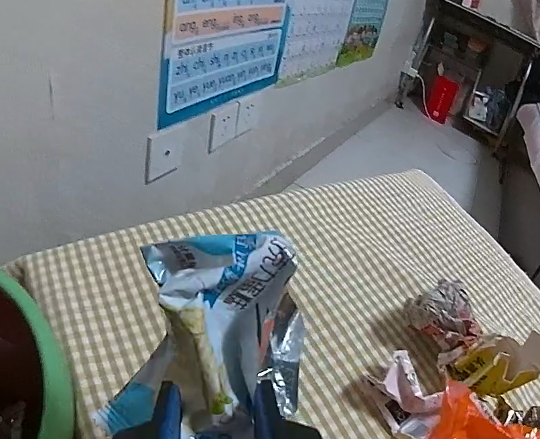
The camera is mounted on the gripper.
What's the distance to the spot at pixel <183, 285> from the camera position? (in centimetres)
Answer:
11.3 cm
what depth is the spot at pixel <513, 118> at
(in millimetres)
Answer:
2037 mm
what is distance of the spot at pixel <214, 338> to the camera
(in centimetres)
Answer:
10.8 cm
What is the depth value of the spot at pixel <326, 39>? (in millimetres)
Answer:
1093 mm
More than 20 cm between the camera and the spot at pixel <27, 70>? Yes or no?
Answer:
Yes
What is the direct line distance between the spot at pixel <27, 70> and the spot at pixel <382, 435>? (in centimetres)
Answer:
50.5 cm
